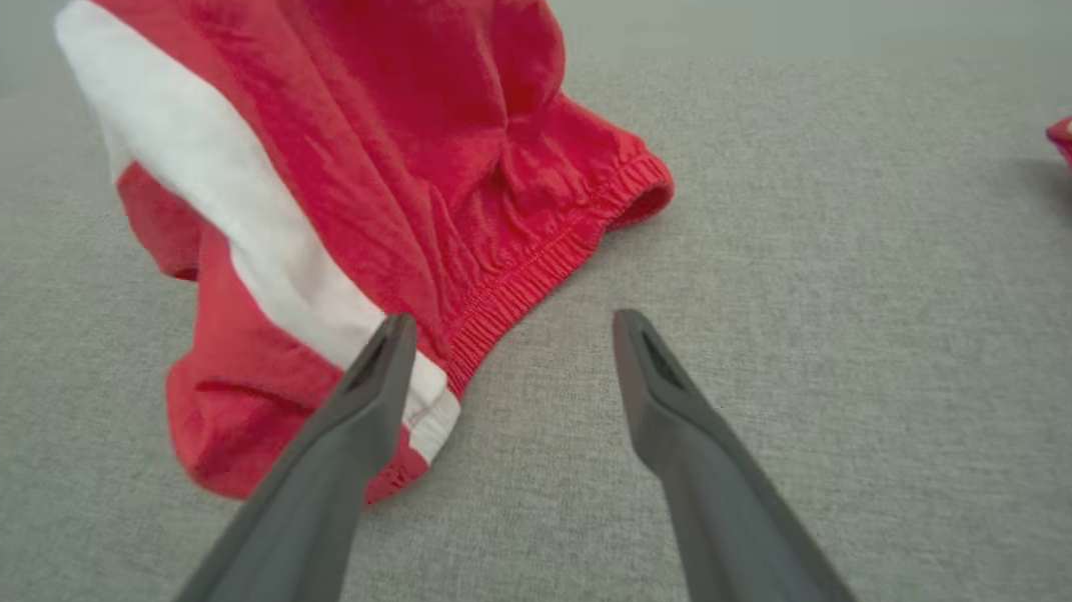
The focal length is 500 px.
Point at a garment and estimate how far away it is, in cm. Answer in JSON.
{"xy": [364, 169], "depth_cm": 13.4}
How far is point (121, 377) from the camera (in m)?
0.20
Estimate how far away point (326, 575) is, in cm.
6.6
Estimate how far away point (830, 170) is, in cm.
21.9
